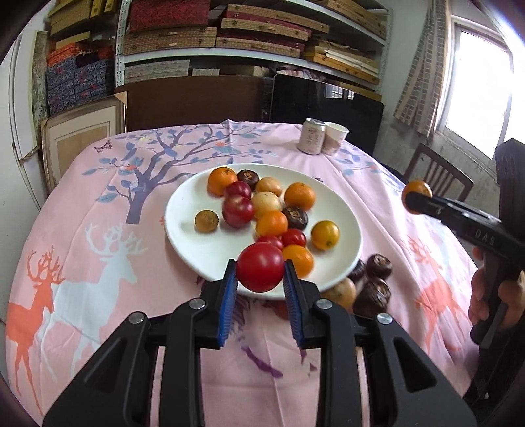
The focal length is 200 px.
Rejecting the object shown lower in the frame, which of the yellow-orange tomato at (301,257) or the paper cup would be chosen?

the paper cup

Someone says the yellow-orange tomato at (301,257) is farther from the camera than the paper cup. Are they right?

no

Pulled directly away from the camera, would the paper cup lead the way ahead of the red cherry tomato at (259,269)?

yes

